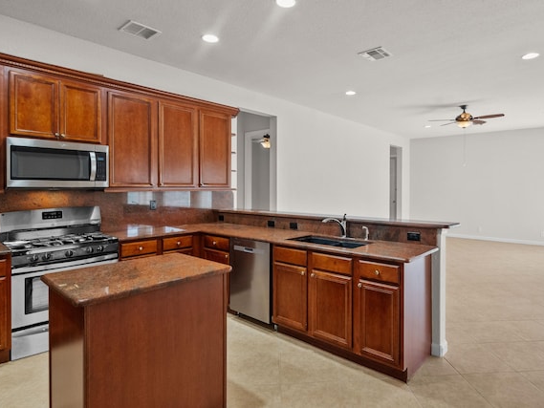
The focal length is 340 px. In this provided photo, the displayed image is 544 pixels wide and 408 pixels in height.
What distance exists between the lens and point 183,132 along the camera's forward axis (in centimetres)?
387

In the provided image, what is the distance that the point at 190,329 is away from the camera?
1.76 meters

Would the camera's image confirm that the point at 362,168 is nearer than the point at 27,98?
No

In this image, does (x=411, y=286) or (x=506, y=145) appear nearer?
(x=411, y=286)

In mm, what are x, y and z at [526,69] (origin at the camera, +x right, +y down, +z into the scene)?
(3132, -1663, 4238)

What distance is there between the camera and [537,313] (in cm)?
379

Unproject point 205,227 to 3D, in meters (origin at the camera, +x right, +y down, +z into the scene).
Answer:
(-0.80, 0.28, 3.96)

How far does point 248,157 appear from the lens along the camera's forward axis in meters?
6.54

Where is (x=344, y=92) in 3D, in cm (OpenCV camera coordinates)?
(111, -171, 517)

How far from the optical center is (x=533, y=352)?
9.54 feet

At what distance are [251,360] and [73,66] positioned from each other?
3236mm

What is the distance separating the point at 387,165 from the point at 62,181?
736cm

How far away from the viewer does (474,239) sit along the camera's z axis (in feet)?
29.4

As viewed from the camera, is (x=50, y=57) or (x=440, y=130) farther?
(x=440, y=130)

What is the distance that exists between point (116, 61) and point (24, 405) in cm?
321

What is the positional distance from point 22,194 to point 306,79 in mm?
3539

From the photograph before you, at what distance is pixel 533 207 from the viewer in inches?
323

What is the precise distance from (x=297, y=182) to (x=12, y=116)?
4074 mm

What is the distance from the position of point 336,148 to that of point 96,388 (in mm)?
5993

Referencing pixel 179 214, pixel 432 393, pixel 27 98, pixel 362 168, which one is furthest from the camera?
pixel 362 168

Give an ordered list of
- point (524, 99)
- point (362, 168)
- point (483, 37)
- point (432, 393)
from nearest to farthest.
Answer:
point (432, 393), point (483, 37), point (524, 99), point (362, 168)

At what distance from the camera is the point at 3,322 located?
8.12 feet

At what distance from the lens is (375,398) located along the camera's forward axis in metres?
2.22
